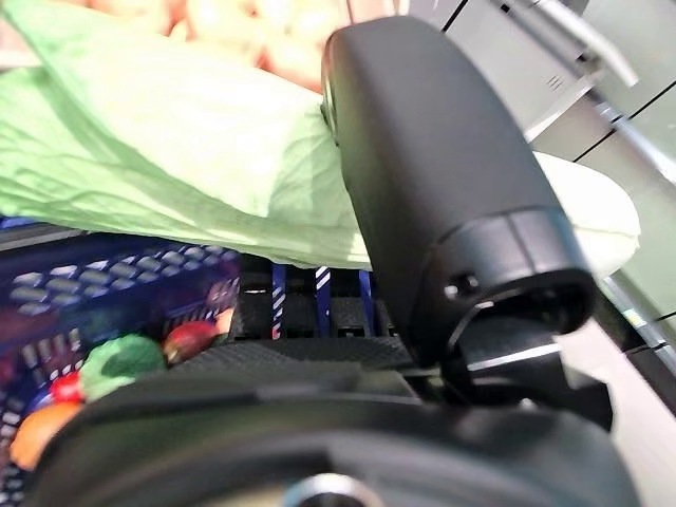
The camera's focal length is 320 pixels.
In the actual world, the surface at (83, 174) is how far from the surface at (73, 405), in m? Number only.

0.420

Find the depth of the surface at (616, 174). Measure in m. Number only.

1.481

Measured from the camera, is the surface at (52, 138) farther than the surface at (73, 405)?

no

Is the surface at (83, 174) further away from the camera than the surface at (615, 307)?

no

